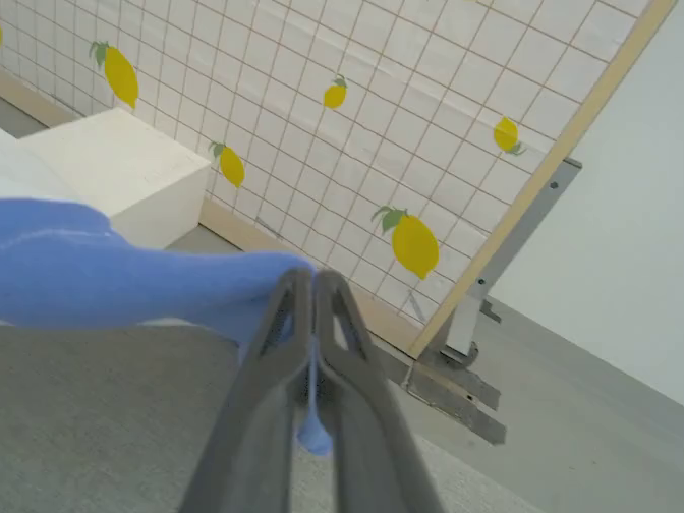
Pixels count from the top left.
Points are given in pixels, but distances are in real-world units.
line length the spot at (15, 104) to the spot at (226, 72)	56.4 centimeters.
point-to-point distance the spot at (15, 101)–the spot at (347, 95)	75.5 centimeters.
range the spot at (92, 505) to the spot at (31, 97)	100.6 centimeters.
